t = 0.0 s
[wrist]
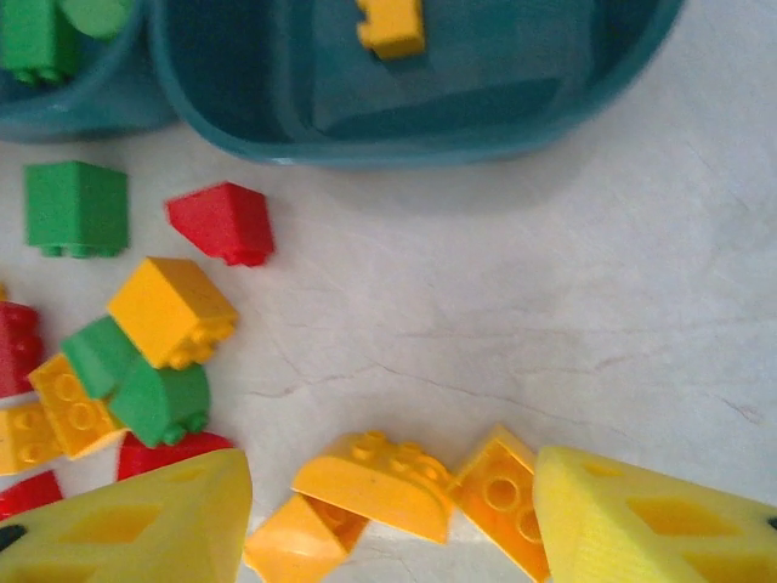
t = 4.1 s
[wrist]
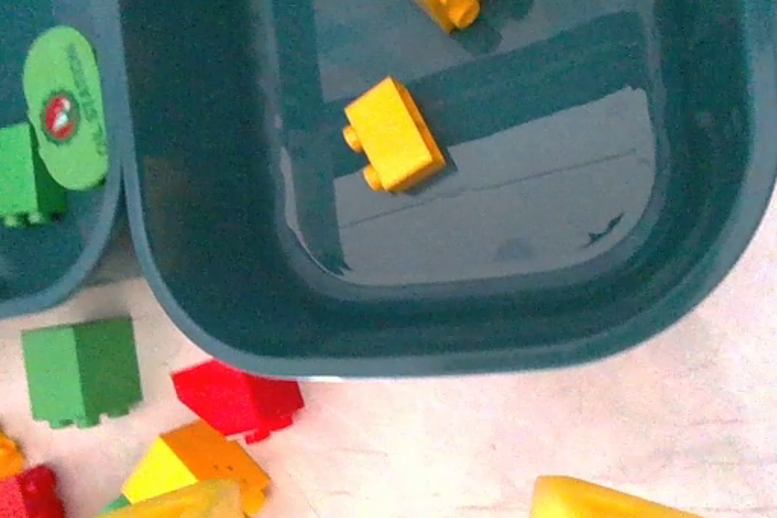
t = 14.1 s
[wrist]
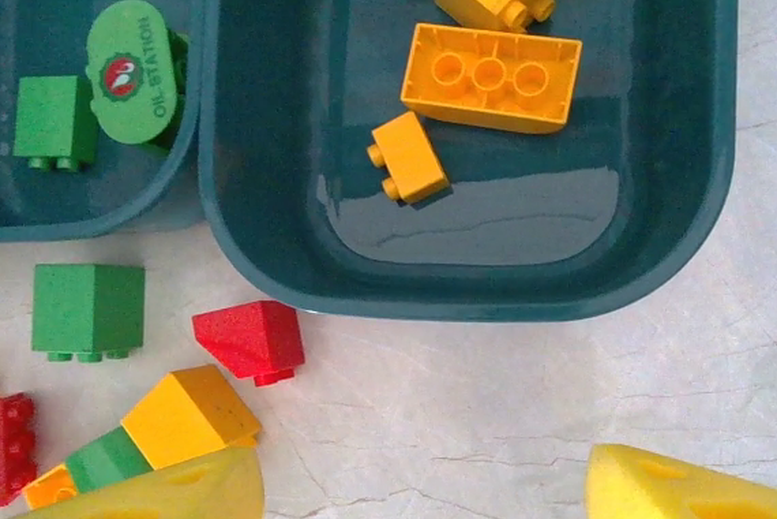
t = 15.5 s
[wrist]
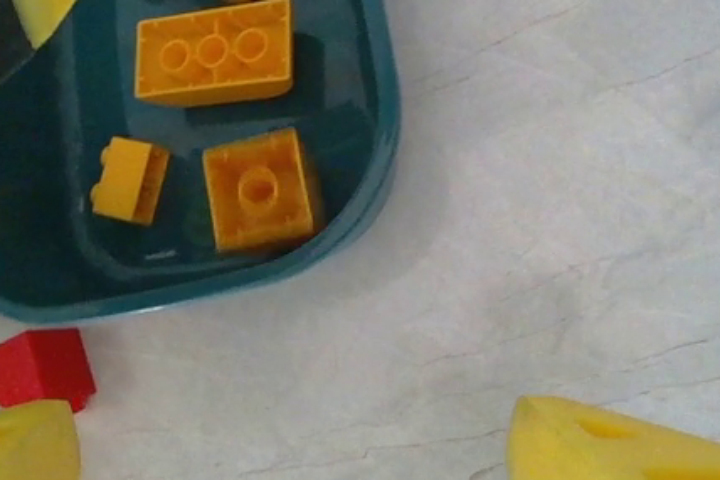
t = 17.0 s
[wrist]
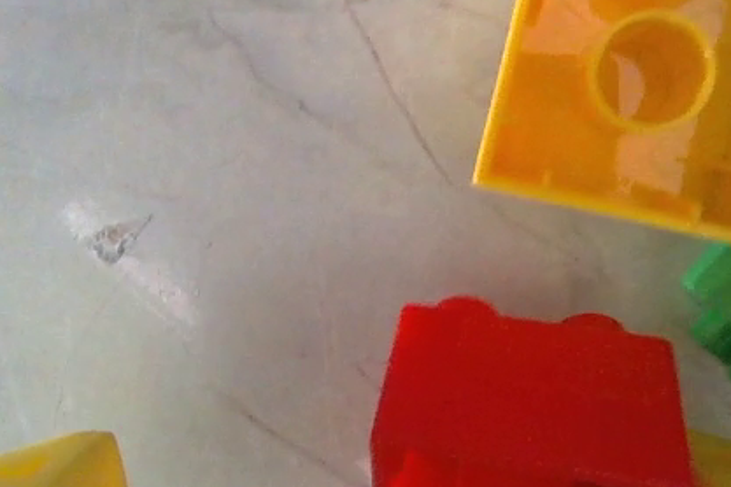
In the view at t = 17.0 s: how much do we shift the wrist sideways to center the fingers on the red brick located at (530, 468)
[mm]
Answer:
15 mm right
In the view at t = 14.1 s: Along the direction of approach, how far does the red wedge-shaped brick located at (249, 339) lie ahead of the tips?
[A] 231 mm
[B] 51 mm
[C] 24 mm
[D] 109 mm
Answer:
D
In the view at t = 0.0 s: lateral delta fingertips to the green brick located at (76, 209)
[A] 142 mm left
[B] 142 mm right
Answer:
A
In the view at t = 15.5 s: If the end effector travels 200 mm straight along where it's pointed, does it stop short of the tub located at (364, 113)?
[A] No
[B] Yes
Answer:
A
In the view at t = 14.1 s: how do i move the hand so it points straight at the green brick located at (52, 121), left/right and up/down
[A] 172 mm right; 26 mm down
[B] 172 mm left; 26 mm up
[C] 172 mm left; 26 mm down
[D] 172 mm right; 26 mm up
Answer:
B
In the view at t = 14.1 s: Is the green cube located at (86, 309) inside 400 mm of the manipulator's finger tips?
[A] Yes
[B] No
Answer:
A
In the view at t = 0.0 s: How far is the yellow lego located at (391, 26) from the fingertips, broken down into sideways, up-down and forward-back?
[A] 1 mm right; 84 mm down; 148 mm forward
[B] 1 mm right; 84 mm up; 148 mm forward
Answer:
B
